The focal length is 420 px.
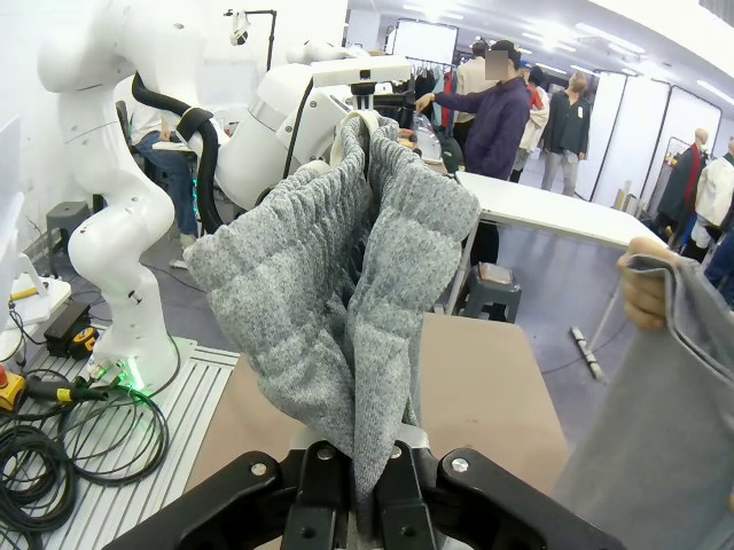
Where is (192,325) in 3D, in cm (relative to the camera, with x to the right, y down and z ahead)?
(-92.5, 19.3, 207.4)

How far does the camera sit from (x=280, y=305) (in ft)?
0.316

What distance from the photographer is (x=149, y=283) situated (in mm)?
709

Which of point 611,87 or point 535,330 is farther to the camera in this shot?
point 611,87

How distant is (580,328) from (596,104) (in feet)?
14.705

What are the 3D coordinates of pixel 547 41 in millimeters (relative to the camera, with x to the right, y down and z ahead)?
(2690, -3691, 5030)

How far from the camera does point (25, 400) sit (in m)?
0.657

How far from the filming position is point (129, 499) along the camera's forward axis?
573mm

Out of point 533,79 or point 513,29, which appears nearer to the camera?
point 533,79

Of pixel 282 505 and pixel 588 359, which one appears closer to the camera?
pixel 282 505

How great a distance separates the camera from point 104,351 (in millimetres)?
744

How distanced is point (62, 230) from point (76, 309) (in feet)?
6.331

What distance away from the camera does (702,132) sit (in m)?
2.773

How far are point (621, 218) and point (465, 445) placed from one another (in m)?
2.013

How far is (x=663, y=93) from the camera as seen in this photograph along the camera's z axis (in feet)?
12.152

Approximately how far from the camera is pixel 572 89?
356.7 centimetres

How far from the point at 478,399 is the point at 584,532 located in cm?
67.9

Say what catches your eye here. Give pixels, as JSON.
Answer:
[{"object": "gathered grey fabric", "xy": [345, 262]}]
